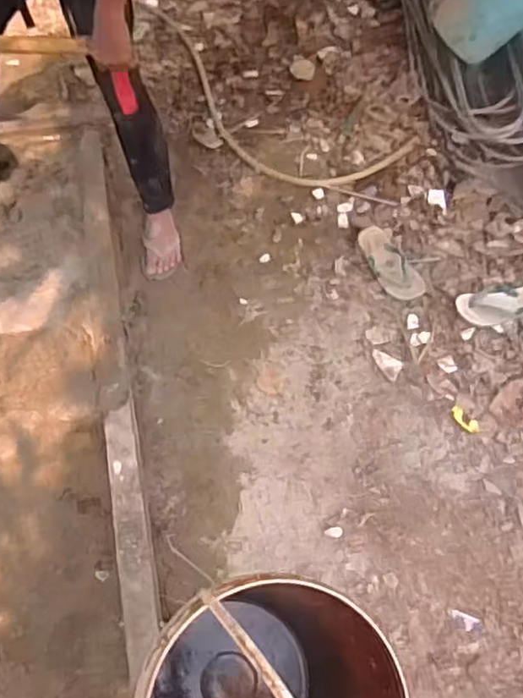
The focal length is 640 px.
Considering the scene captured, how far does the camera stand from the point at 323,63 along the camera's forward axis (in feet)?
7.409

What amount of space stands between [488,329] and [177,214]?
0.975m

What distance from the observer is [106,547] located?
4.781 feet

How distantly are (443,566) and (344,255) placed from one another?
91.2cm

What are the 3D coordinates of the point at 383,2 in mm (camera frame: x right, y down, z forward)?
(429, -1213, 2375)

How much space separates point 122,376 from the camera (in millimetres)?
1544

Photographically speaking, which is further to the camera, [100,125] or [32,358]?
[100,125]

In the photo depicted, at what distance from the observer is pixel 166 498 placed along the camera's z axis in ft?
4.996

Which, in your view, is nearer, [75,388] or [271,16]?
[75,388]

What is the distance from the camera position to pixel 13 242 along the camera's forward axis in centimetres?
176.3

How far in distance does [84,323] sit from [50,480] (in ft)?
1.315

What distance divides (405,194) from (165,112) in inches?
32.40

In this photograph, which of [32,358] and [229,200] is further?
[229,200]

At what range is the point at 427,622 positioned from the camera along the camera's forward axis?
1399 mm

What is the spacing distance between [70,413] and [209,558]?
50.4 cm

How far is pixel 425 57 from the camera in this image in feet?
7.282

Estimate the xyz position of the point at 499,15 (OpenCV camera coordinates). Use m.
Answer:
(0.711, -0.985, 2.002)

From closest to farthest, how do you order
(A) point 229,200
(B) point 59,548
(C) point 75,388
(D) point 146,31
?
(B) point 59,548 < (C) point 75,388 < (A) point 229,200 < (D) point 146,31

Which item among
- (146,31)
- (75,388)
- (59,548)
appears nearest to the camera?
(59,548)

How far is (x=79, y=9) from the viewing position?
1.588 m

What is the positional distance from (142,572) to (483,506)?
83.2 cm

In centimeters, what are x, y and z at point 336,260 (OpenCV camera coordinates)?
(21.7, -25.0, 189.1)

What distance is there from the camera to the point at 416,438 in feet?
5.337
